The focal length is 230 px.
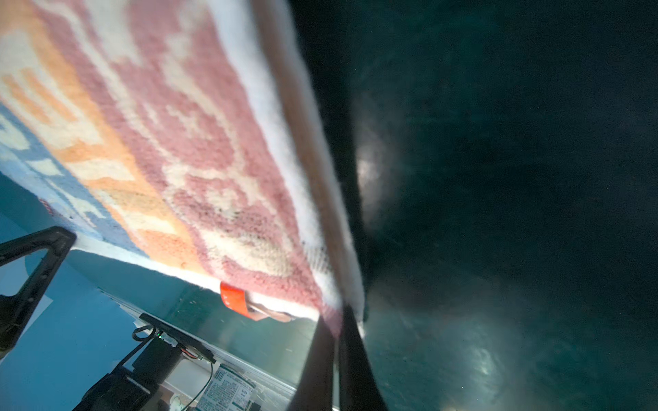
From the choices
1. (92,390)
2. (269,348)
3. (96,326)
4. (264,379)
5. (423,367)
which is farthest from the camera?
(96,326)

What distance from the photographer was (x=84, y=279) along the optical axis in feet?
1.87

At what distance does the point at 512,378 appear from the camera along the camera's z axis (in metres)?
0.08

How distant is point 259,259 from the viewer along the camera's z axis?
9.1 cm

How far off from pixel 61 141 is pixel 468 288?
153 mm

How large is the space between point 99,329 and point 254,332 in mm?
713

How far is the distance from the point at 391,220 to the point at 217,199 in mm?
55

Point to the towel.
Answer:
(178,142)

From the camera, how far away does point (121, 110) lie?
2.37 inches

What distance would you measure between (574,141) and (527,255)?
0.03 m

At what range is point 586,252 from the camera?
46 millimetres

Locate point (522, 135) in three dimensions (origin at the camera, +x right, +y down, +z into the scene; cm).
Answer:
(3.2, -0.9, 3.8)

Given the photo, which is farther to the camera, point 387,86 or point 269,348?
point 269,348

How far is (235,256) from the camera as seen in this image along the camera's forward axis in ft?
0.32

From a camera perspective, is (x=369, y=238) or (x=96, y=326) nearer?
(x=369, y=238)

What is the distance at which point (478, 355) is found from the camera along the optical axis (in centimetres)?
8.1

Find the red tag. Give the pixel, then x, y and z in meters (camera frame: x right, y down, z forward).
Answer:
(233, 297), at (-0.053, 0.054, 0.127)

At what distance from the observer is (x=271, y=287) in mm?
102

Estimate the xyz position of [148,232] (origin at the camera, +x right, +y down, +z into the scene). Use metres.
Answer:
(-0.096, 0.019, 0.122)
